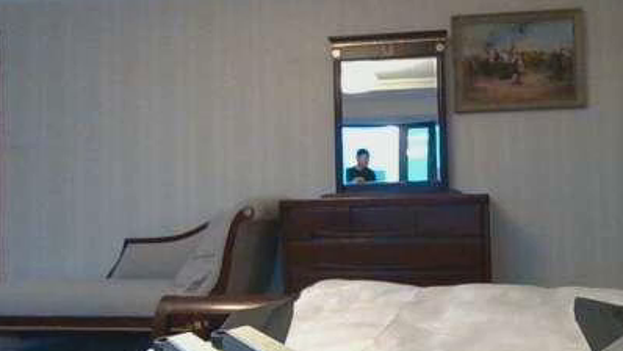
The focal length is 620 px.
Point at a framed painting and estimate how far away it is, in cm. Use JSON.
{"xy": [518, 60], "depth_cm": 374.5}
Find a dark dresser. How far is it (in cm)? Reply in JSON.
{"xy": [415, 238], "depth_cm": 329.1}
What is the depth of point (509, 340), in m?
1.115
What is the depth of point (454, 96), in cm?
377.9
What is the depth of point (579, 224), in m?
3.669
